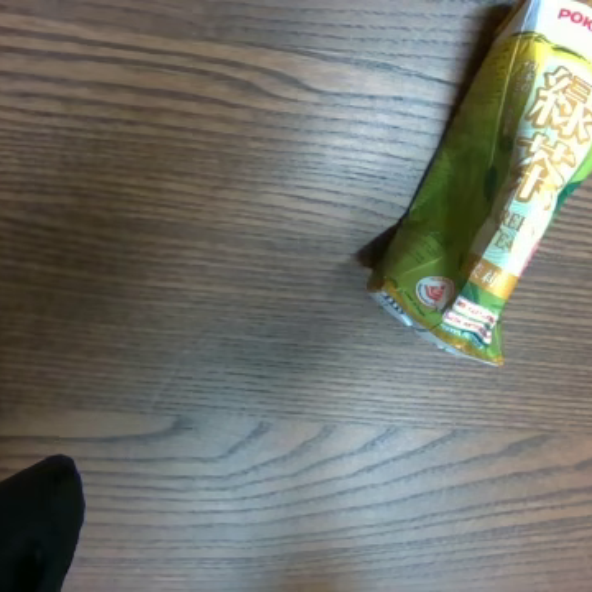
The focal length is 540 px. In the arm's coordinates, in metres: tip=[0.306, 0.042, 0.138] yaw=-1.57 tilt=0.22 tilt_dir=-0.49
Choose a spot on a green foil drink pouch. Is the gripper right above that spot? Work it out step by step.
Green foil drink pouch: at (574, 63)
Going straight down, the gripper lands at: (315, 286)
Error right in the image ≈ 0.082 m
Error up in the image ≈ 0.087 m
Image right, in the arm's axes = (cos(yaw), sin(yaw)) = (cos(-1.57), sin(-1.57)) = (0.001, -1.000)
Image up, in the arm's axes = (-sin(yaw), cos(yaw)) = (1.000, 0.001)
Move = error right × image right + error up × image up = 0.082 × (0.001, -1.000) + 0.087 × (1.000, 0.001) = (0.087, -0.082) m
New position = tip + move = (0.306, 0.042) + (0.087, -0.082) = (0.393, -0.040) m
Distance to move = √(0.087² + (-0.082)²) = 0.120 m
Lined up (within 0.02 m)? 0.120 ≥ 0.02, so no
